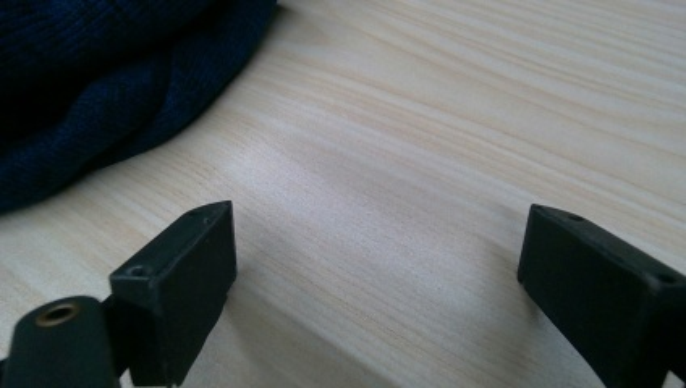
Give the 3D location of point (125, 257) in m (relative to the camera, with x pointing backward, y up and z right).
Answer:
(-0.107, -0.020, -0.067)

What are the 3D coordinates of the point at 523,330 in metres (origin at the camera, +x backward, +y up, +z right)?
(-0.098, -0.039, 0.051)

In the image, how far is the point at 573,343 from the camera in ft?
0.236

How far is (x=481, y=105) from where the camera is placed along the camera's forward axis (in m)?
0.135

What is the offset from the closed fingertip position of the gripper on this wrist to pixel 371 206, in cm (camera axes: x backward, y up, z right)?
(-0.3, 0.2, 0.1)

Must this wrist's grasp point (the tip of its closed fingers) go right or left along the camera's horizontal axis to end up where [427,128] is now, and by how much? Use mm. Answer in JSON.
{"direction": "right", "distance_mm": 23}

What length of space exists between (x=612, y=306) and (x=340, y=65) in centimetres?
12.0

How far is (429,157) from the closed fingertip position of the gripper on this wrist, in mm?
31

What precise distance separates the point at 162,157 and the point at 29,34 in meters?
0.048

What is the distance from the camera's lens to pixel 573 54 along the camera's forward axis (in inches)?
5.80

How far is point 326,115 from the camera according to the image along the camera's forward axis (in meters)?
0.132

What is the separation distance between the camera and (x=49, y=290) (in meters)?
0.102

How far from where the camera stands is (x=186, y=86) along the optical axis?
13.0 cm

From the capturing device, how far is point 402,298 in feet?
0.335

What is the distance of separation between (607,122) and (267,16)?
0.143m

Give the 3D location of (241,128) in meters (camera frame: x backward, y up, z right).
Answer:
(-0.129, 0.024, -0.037)

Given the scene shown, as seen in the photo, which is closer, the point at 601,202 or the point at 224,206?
the point at 224,206

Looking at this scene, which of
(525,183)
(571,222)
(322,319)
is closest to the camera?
(571,222)

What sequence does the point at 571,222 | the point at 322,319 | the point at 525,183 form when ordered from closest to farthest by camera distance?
1. the point at 571,222
2. the point at 322,319
3. the point at 525,183

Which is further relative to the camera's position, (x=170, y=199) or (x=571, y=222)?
(x=170, y=199)

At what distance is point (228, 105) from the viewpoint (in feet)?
0.441

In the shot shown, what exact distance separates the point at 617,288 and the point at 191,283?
2.99 inches

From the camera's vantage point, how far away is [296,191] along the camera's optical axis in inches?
4.63

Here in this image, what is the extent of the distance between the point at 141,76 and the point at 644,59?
19.8 centimetres

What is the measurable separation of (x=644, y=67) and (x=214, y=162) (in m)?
0.175

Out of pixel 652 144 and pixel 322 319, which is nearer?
pixel 322 319

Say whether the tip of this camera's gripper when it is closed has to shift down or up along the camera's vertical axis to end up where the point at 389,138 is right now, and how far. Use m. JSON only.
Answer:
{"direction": "up", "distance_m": 0.027}
